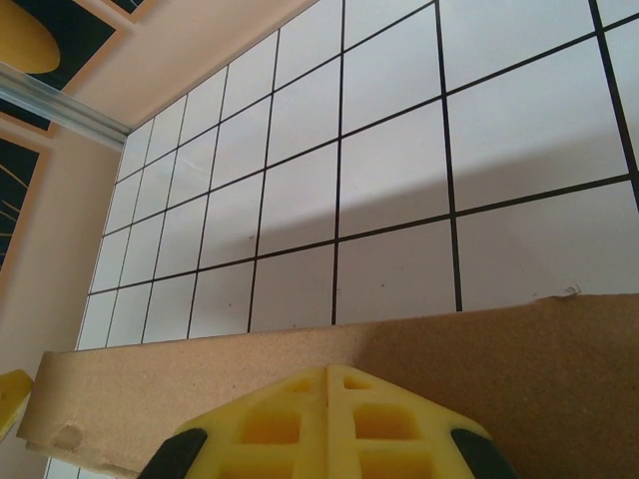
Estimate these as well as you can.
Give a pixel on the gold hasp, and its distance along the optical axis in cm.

I don't see a gold hasp.

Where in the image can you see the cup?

The camera can't see the cup from here.

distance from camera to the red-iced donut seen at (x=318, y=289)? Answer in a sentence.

I can't tell, because I don't see any red-iced donut.

